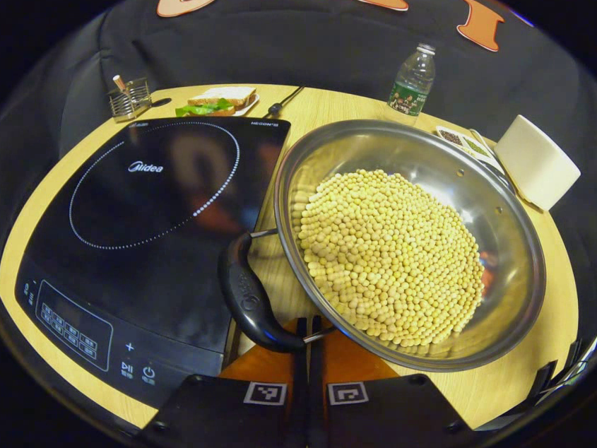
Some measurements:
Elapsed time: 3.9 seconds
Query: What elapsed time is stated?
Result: 3.9 seconds
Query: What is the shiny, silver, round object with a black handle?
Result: It is a metal pan.
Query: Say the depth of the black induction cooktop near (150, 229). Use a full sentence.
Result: The picture puts the black induction cooktop near (150, 229) at a depth of 14cm.
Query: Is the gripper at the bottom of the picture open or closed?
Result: Closed
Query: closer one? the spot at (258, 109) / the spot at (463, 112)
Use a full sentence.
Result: Comparing the spot at (258, 109) with the spot at (463, 112), the nearer to the camera is the spot at (258, 109).
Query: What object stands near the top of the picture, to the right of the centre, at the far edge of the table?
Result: A clear plastic bottle
